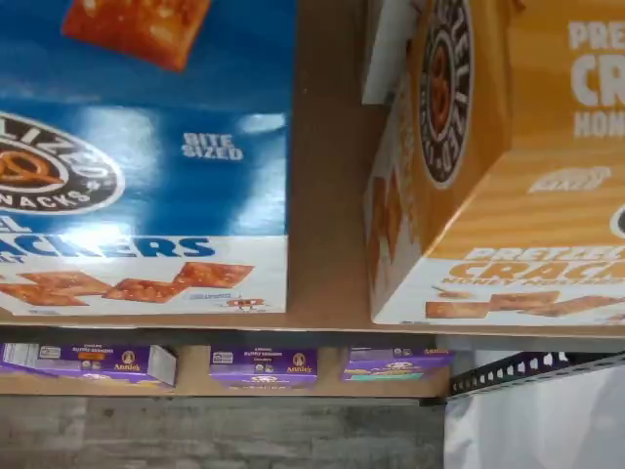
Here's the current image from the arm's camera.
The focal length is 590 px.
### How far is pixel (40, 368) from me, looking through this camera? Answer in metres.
0.741 m

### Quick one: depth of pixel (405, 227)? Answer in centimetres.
21.7 cm

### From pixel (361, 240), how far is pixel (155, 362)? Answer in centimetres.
54.9 cm

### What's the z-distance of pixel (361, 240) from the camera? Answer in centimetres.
32.9 cm

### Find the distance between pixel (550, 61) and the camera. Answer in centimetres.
11.7 cm

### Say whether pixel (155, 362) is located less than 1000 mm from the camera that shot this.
yep

